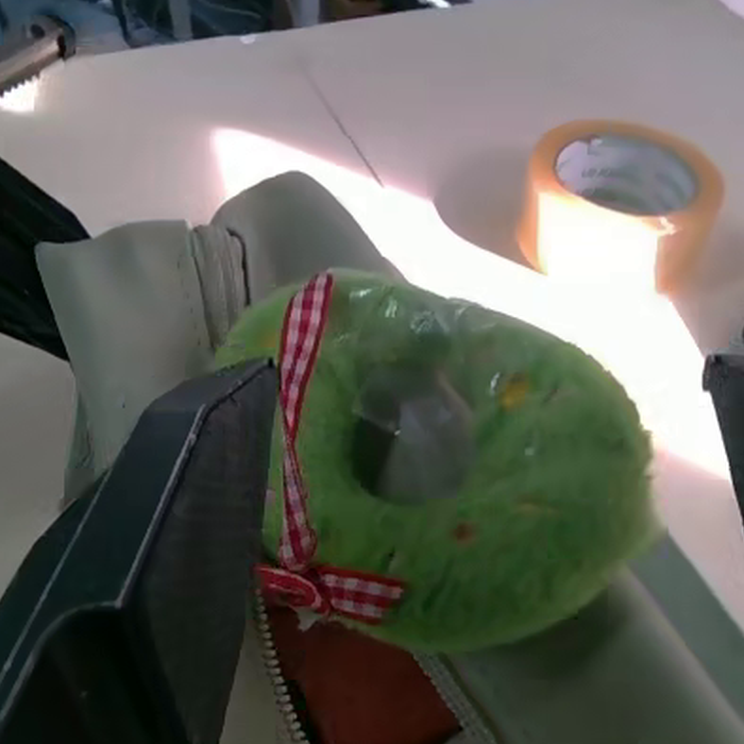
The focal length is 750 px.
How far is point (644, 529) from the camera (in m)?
0.120
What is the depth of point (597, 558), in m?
0.118
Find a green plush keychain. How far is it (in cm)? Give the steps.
Position in the image: (457, 497)
Edges: (411, 285), (481, 646)
Span in pixels = sqrt((481 - 411)**2 + (646 - 285)**2) = 368 px
Physical span ~ 6.5 cm
Distance from the camera = focal length * physical span / span in pixels = 750 * 6.5 / 368 = 13.2 cm
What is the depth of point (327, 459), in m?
0.129
